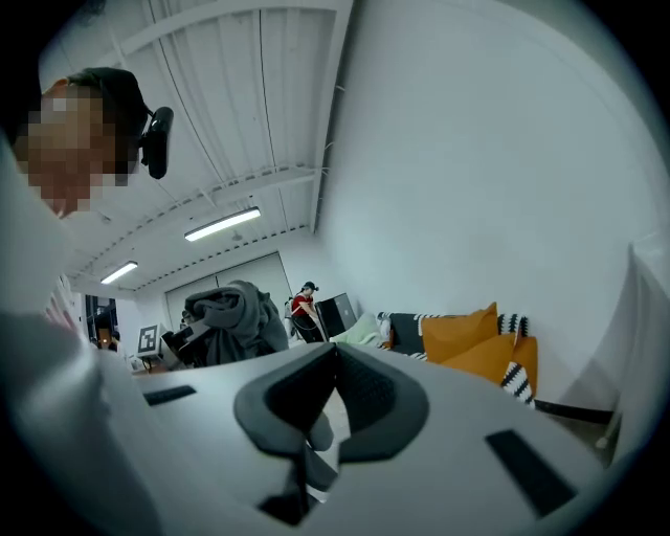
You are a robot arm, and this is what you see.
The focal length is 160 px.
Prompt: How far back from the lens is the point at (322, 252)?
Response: About 323cm

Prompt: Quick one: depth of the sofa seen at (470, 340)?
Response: About 54cm

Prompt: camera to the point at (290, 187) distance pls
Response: About 213cm

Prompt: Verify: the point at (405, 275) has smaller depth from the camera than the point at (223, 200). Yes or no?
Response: Yes

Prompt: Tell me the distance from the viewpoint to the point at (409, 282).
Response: About 117cm

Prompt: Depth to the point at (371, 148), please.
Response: About 106cm

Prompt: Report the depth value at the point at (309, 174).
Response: About 186cm

